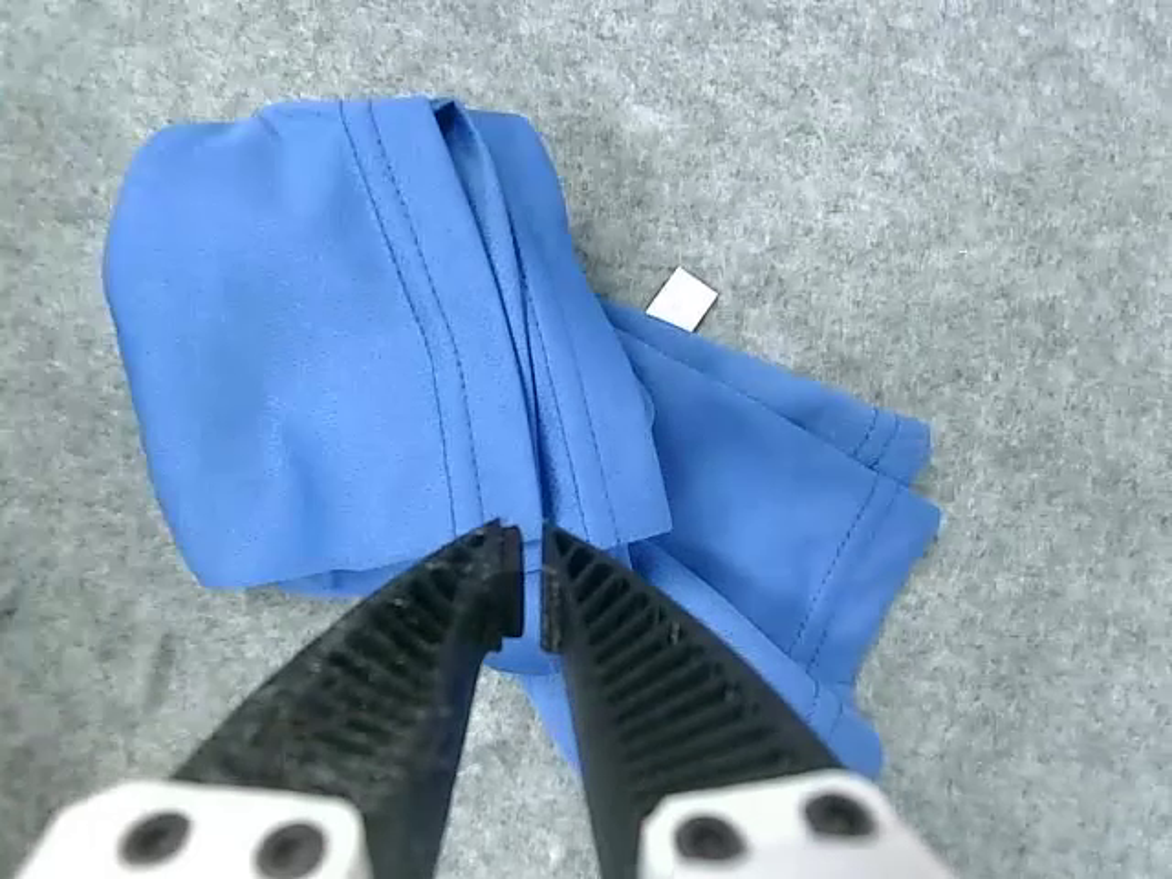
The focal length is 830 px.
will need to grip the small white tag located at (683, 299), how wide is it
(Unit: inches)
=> 0.6 in
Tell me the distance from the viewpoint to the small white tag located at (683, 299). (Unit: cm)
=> 23.3 cm
